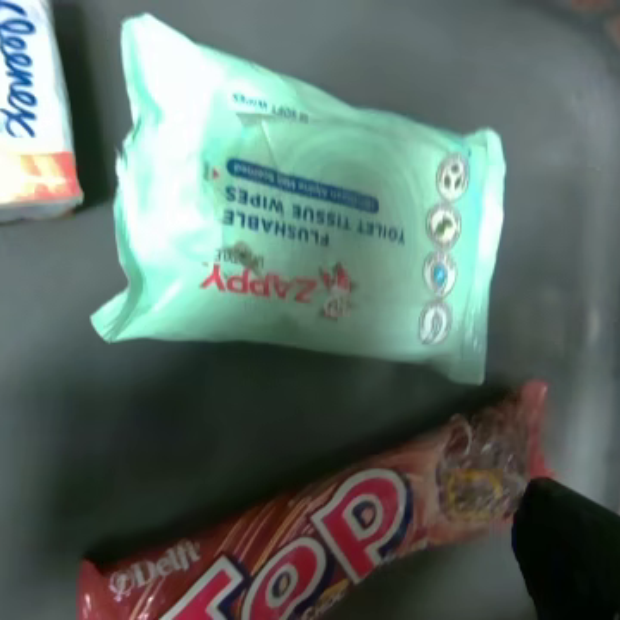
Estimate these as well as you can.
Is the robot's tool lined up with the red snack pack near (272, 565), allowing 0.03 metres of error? no
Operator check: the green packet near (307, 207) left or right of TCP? From what I can see, right.
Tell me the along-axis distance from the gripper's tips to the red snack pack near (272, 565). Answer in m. Roughly 0.041 metres ahead of the tips.
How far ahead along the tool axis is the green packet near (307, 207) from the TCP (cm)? 8.0 centimetres in the pointing direction.
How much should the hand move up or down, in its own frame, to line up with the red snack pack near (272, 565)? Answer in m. The gripper should go 0.064 metres down.
